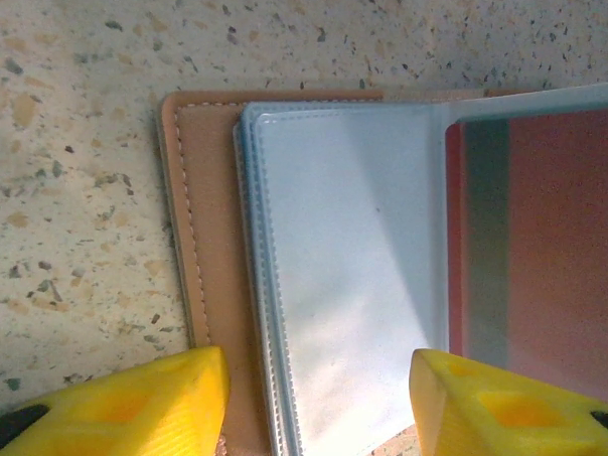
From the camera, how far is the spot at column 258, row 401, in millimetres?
95 millimetres
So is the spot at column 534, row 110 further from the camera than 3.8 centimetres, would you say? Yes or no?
Yes
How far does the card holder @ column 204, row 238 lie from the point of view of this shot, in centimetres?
8.5 centimetres
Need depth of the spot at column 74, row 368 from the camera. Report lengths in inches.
3.1 inches
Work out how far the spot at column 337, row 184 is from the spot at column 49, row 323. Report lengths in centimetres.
6.6 centimetres
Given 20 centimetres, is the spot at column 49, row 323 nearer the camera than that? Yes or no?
Yes
